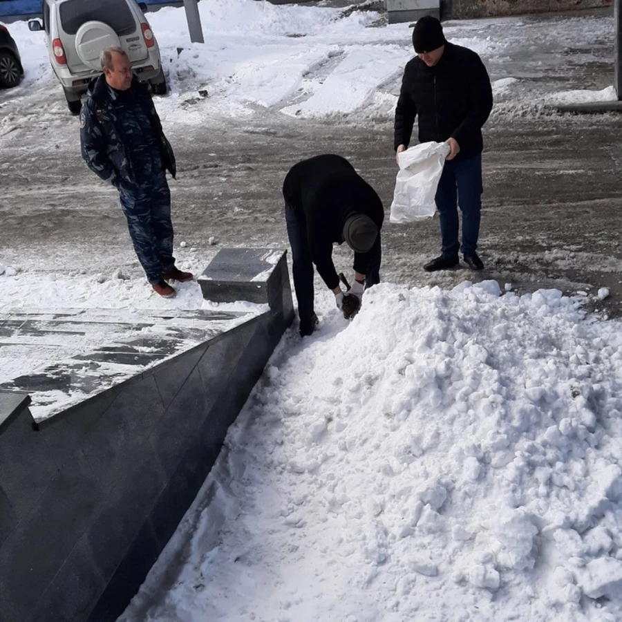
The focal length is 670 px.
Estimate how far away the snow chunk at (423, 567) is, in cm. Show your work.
Edges: (408, 560), (438, 571)
True size ~ 14.1 cm
Size in the image = sqrt((438 - 408)**2 + (571 - 560)**2) = 32 px
Distance = focal length * true size / size in the image = 670 * 14.1 / 32 = 295.2 cm
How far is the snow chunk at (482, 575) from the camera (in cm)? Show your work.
Edges: (468, 577), (500, 577)
True size ~ 13.6 cm
Size in the image = 500 - 468 = 32 px
Distance = focal length * true size / size in the image = 670 * 13.6 / 32 = 284.8 cm
